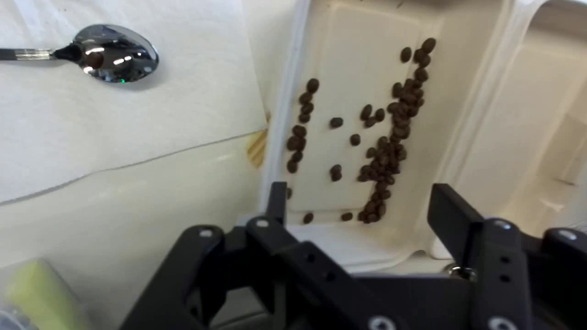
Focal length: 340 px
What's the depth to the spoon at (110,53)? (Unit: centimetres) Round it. 20 centimetres
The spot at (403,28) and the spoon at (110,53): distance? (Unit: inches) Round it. 8 inches
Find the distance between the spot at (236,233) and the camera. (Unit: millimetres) 124 millimetres
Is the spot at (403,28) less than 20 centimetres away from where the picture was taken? Nope
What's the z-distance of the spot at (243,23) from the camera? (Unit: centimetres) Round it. 23 centimetres
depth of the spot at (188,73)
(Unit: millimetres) 231 millimetres
